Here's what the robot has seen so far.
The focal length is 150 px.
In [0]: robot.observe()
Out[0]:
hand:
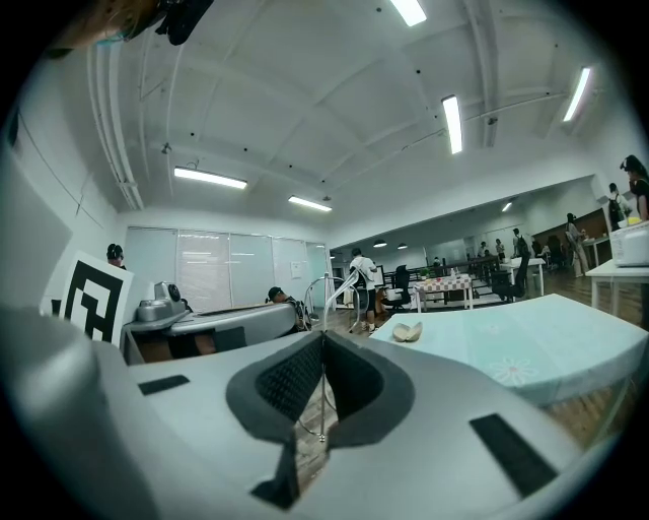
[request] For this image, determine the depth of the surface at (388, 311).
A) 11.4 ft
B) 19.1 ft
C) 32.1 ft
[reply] A) 11.4 ft
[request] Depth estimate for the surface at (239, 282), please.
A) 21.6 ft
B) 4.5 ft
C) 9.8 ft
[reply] C) 9.8 ft
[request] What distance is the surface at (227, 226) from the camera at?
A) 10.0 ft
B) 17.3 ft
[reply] A) 10.0 ft
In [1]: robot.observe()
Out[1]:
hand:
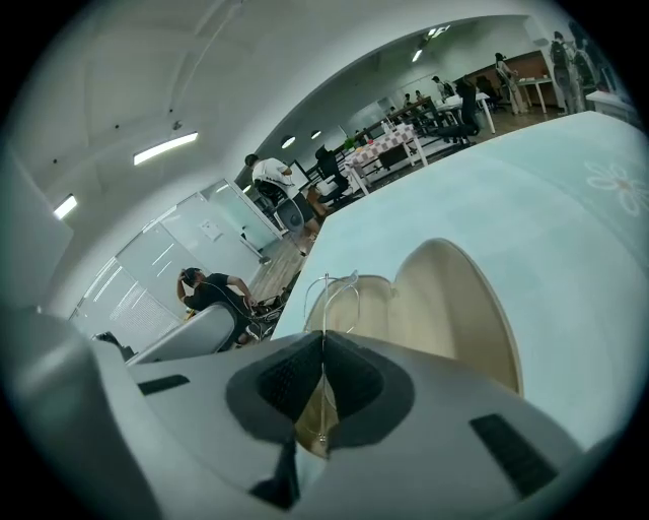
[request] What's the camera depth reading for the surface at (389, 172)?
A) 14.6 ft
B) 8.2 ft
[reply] B) 8.2 ft
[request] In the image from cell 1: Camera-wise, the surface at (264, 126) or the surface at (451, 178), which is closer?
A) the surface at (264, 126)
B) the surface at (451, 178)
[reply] B) the surface at (451, 178)
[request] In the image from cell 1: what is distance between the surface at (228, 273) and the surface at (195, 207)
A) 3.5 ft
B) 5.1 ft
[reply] B) 5.1 ft
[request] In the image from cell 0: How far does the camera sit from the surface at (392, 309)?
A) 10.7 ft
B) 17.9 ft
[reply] A) 10.7 ft
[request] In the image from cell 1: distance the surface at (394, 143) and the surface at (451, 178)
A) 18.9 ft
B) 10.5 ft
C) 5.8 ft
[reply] C) 5.8 ft
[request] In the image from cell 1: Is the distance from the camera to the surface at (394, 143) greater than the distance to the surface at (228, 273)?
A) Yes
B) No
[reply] B) No
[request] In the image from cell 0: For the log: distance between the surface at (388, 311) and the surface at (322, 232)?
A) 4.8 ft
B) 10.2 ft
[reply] B) 10.2 ft
